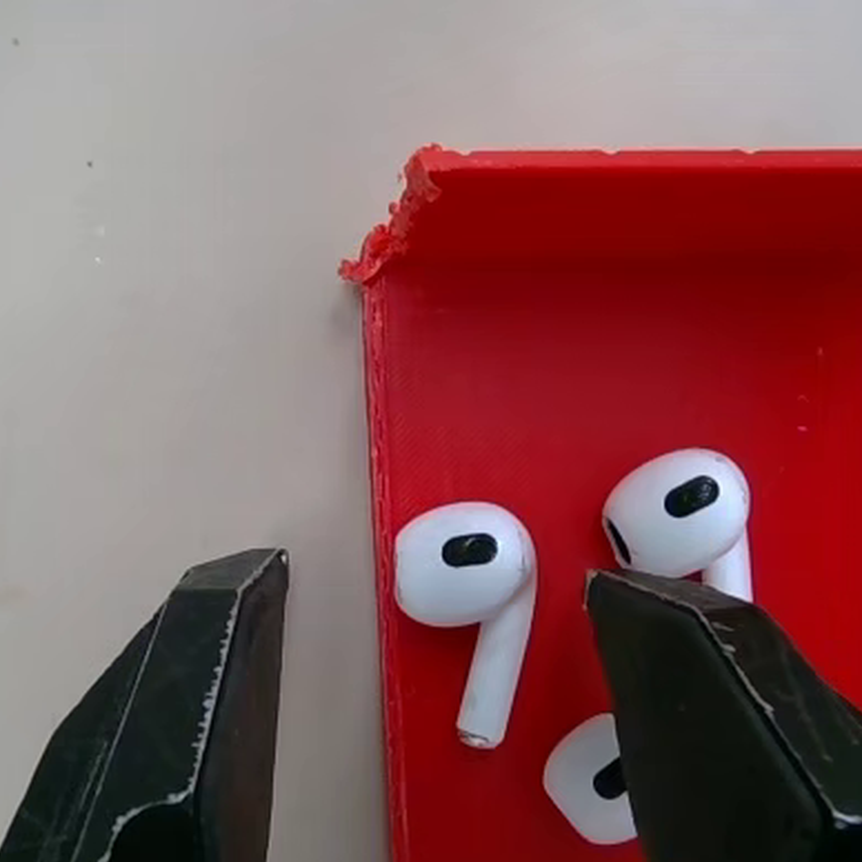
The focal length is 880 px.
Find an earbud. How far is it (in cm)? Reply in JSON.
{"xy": [678, 512], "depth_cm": 10.3}
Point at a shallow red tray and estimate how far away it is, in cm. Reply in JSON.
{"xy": [845, 321], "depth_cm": 11.7}
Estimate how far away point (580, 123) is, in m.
0.11
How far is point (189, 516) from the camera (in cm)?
11.0
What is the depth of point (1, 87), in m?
0.11
